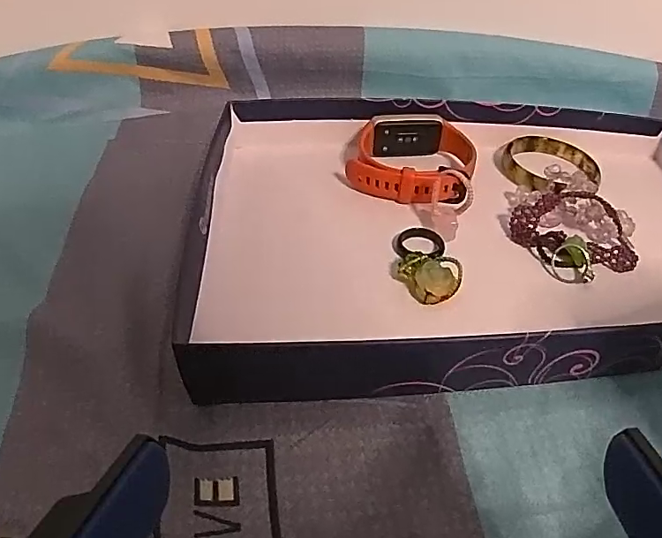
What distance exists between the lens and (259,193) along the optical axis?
278 mm

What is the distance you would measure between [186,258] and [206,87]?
0.228 meters

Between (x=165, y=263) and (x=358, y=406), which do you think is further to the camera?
(x=165, y=263)

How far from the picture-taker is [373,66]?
0.375 meters

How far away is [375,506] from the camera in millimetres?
155

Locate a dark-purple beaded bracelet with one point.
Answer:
(567, 234)

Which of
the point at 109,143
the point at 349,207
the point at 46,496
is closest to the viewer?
the point at 46,496

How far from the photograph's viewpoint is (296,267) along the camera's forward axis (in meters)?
0.235

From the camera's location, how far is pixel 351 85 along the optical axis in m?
0.383

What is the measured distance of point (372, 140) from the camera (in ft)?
0.975

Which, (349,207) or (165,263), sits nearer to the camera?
(165,263)

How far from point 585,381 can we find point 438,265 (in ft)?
0.253

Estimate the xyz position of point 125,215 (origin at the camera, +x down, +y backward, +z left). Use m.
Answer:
(-0.028, -0.262, 0.105)

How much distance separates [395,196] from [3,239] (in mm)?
209

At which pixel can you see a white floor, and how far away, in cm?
(521,299), 22.3 cm

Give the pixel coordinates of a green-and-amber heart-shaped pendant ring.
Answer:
(433, 282)

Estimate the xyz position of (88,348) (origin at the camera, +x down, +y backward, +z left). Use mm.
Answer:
(30, -198, 96)

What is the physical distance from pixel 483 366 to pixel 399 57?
269 mm

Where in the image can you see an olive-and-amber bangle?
(547,160)

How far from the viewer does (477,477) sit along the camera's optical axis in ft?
0.533

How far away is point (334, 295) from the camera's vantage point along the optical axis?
0.732 ft

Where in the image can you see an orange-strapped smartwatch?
(411, 160)
